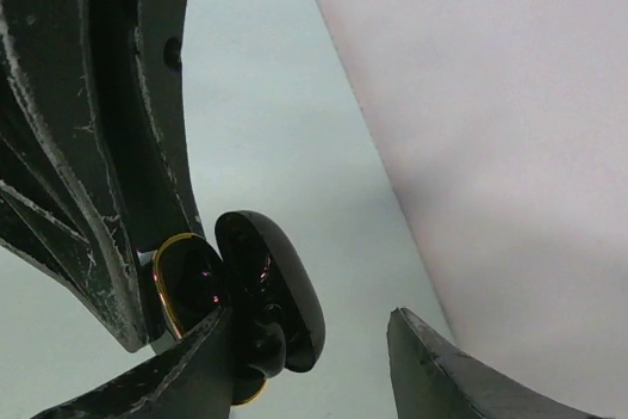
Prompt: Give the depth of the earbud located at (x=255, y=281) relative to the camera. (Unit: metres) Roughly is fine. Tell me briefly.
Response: The earbud located at (x=255, y=281) sits about 0.15 m away.

